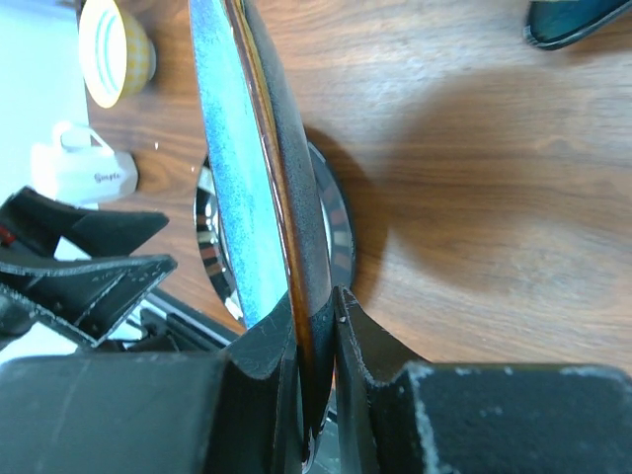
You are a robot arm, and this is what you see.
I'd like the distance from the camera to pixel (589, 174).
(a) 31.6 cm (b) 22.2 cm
b
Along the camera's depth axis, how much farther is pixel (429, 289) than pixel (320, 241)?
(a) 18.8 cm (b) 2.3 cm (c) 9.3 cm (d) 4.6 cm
a
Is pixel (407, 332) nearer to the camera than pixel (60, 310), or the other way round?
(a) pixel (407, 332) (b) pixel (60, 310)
b
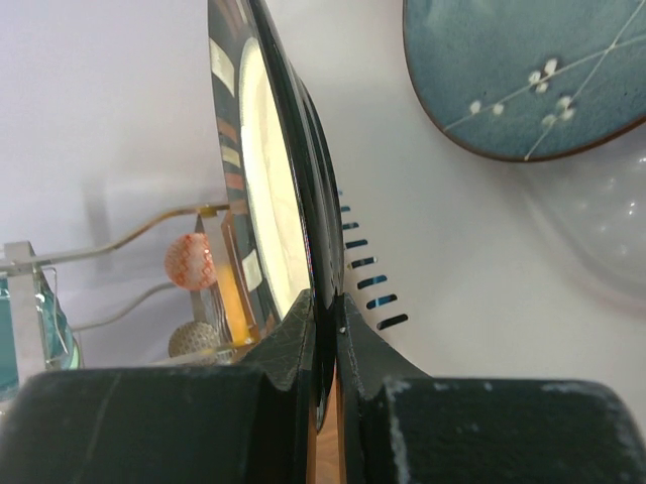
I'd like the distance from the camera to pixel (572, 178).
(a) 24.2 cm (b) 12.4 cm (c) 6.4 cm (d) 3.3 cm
a
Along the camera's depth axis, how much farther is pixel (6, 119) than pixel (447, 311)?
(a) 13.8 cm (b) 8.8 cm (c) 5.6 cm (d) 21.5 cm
d
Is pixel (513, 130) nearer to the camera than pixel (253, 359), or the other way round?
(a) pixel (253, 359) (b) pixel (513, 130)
a
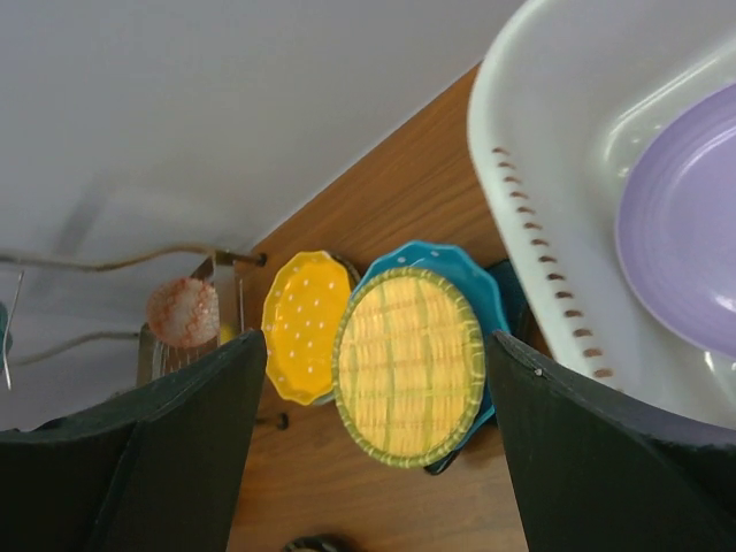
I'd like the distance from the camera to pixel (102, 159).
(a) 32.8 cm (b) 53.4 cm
b
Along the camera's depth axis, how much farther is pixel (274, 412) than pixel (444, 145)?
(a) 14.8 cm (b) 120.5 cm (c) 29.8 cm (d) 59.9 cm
a
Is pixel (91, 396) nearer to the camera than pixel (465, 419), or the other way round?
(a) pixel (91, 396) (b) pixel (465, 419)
b
